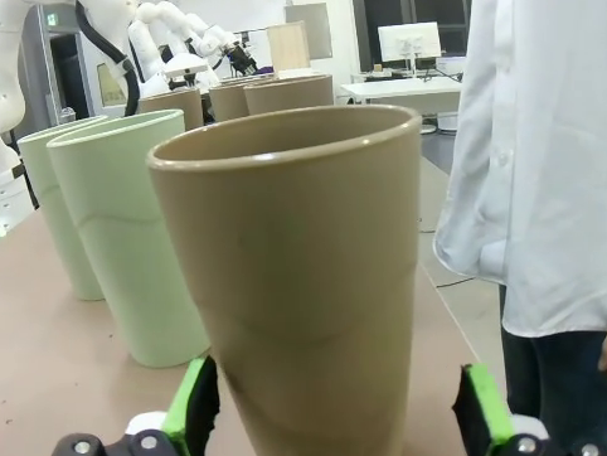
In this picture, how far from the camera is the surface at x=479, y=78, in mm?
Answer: That's 454 mm.
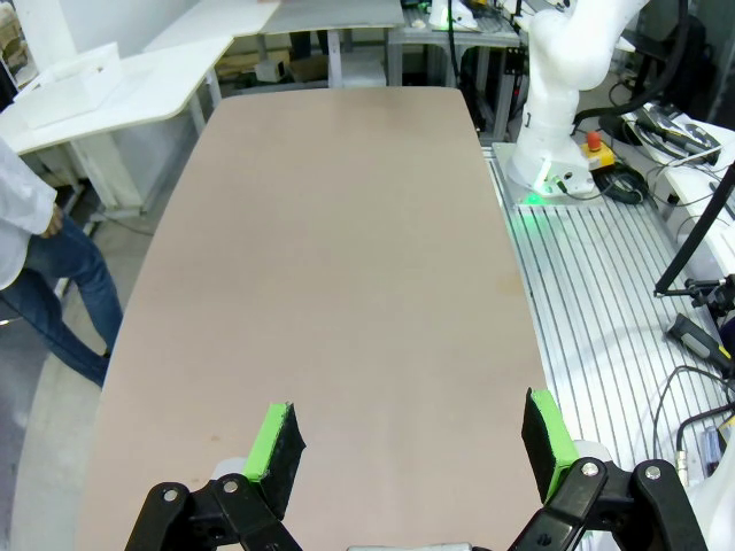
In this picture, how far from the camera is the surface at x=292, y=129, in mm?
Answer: That's 848 mm.
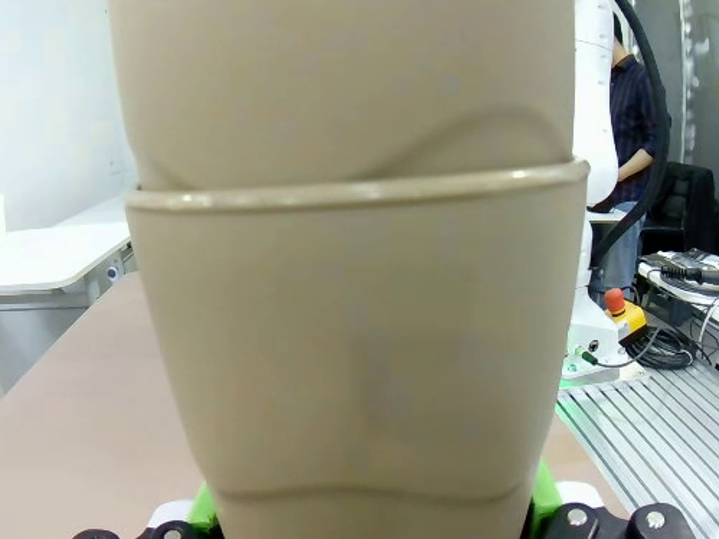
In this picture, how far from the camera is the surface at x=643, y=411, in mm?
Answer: That's 719 mm.
